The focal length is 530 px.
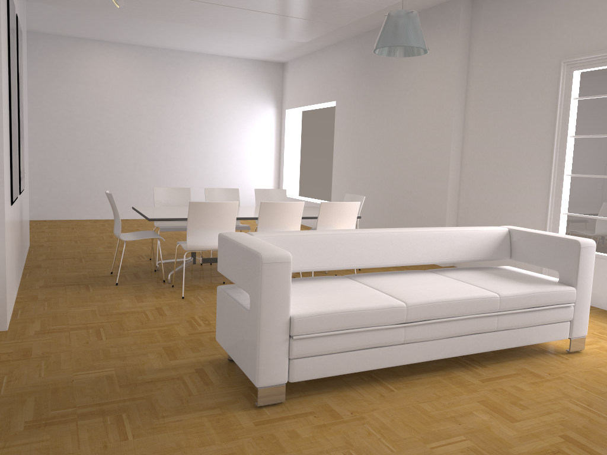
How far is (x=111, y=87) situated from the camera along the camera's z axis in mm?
10380

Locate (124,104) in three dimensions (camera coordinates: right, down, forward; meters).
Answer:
(-3.59, -2.24, 10.52)

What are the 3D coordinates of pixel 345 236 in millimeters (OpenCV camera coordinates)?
(292, 141, 3668)

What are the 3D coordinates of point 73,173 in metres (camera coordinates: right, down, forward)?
(-4.50, -0.84, 10.26)

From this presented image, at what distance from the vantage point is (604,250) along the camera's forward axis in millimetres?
5211

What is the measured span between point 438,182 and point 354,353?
14.8ft

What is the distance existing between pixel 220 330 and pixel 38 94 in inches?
331

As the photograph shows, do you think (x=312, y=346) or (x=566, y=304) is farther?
(x=566, y=304)

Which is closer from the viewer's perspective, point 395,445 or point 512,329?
point 395,445

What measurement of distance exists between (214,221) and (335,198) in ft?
16.3

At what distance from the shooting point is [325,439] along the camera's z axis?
100 inches

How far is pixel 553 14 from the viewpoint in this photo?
18.6ft

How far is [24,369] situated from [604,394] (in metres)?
3.54

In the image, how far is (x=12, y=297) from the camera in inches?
171

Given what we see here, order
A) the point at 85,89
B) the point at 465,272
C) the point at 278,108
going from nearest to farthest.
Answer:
the point at 465,272
the point at 85,89
the point at 278,108

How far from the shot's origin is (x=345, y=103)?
368 inches

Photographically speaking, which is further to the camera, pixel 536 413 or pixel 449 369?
pixel 449 369

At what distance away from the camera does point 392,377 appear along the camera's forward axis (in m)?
3.32

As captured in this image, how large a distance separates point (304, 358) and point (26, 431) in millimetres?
1409

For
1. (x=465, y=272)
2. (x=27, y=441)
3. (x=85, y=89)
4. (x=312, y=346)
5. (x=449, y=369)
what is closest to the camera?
(x=27, y=441)

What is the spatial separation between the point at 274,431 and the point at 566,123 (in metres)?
4.61

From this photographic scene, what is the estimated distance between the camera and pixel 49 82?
990 centimetres

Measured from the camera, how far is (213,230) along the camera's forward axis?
5003mm
